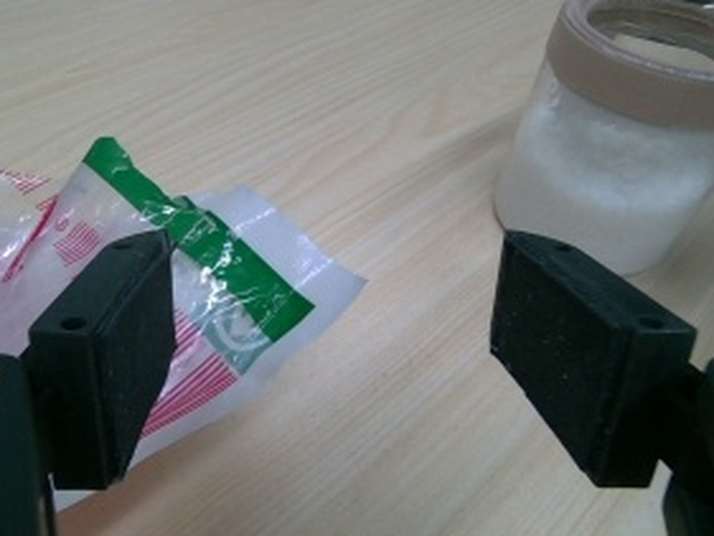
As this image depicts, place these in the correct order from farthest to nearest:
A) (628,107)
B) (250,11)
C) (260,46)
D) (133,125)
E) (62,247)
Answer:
1. (250,11)
2. (260,46)
3. (133,125)
4. (628,107)
5. (62,247)

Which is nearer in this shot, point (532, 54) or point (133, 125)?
point (133, 125)

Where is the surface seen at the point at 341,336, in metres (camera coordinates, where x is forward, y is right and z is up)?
(0.212, -0.006, -0.026)

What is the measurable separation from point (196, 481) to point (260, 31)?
0.316 metres

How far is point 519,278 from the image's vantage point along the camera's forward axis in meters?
0.087

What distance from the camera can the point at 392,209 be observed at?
0.265 meters

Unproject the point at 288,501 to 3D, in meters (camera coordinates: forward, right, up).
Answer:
(0.167, -0.021, -0.072)

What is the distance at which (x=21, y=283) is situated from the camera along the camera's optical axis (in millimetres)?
134

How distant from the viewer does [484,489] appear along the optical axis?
17.8 centimetres

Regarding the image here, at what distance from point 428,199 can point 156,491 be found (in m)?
0.178

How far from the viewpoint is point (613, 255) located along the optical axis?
238 mm

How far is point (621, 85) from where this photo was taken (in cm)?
19.0

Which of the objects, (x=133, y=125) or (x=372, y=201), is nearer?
(x=372, y=201)

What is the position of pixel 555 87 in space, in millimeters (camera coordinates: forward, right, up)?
(214, 73, 68)

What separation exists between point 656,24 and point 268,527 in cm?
23.7

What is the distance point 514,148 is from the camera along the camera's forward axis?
24.9 cm

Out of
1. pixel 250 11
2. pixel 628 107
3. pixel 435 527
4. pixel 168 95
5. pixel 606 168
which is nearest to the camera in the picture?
pixel 435 527

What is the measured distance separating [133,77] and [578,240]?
10.45 inches

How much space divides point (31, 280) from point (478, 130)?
0.831 feet

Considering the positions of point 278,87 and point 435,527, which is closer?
point 435,527

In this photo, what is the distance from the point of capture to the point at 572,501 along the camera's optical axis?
179mm

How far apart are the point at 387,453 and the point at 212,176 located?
6.28 inches

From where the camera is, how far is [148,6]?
39.3 cm
